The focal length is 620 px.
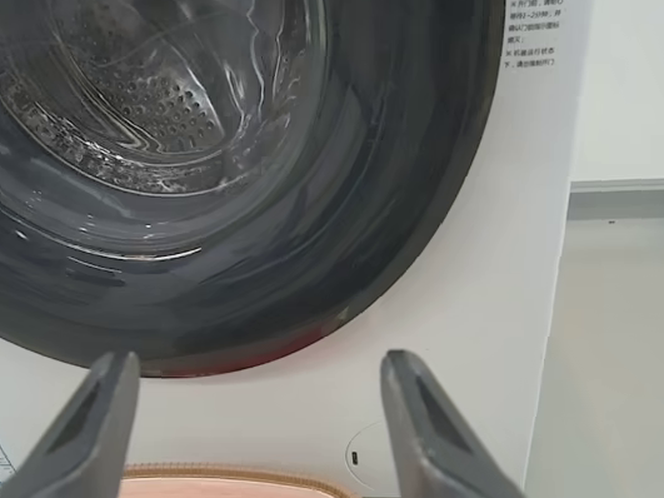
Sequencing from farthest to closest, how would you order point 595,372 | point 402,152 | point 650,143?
1. point 650,143
2. point 595,372
3. point 402,152

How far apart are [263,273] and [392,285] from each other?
90 mm

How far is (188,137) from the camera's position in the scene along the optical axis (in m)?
0.473

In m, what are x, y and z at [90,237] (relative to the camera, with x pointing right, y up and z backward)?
(-0.185, 0.009, -0.471)

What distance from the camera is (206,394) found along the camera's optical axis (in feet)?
1.690

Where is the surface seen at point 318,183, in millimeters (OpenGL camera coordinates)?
(-8, 42, -417)

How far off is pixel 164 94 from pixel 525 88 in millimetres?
248

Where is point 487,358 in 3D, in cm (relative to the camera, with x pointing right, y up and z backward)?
(12.1, -8.5, -47.8)

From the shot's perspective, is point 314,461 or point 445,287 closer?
point 445,287

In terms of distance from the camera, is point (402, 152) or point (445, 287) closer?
point (402, 152)

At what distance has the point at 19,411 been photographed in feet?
1.798

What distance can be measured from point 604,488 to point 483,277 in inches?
13.11

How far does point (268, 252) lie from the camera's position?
0.433 metres

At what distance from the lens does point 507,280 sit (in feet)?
1.467

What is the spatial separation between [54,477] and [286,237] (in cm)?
35.0

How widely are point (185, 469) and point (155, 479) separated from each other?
2.7cm

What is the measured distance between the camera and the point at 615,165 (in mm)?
1026

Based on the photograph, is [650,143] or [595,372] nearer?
[595,372]

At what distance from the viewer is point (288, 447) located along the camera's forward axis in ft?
1.756

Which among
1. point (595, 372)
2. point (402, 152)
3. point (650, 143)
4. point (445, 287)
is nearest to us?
point (402, 152)

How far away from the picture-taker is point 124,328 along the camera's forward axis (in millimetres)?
454

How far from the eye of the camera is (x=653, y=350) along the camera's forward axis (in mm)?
813

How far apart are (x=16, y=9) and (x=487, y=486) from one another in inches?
19.11
